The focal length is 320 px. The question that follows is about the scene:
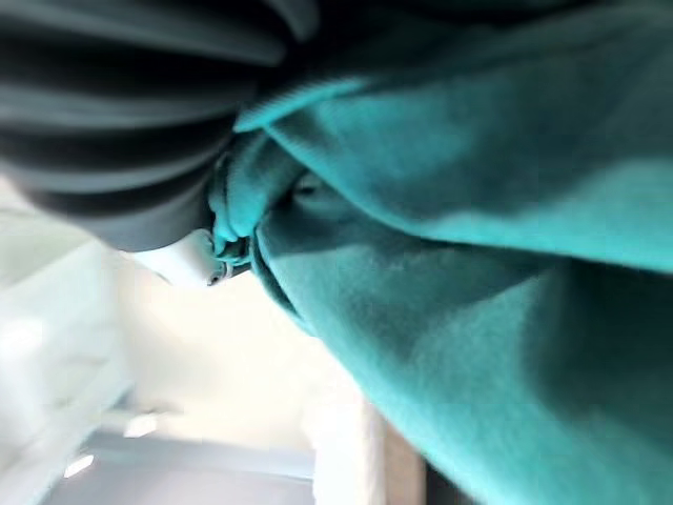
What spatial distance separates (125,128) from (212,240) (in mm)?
50

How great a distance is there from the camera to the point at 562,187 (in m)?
0.05

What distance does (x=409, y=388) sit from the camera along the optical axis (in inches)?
2.49

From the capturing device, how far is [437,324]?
6.3cm

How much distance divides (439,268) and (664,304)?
0.04 meters

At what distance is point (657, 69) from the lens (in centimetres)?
4.6

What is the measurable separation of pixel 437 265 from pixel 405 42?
4.4cm

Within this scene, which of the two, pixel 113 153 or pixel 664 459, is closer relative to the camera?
pixel 664 459

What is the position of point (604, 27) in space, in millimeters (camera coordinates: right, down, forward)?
(45, -39, 51)

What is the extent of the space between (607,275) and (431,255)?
1.17 inches

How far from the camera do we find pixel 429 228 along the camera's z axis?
6.4 centimetres

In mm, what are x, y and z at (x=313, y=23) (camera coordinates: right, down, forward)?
(-3, -46, 61)

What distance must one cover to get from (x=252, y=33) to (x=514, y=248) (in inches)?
2.44

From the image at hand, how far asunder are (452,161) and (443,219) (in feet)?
0.04

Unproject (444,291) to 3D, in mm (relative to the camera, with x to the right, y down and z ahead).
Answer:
(23, 5, 64)

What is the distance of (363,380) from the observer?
0.232 ft

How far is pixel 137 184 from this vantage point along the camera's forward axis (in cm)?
7.3

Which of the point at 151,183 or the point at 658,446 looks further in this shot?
the point at 151,183

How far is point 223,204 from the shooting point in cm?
8.9

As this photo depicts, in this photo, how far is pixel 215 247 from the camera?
11.2 centimetres
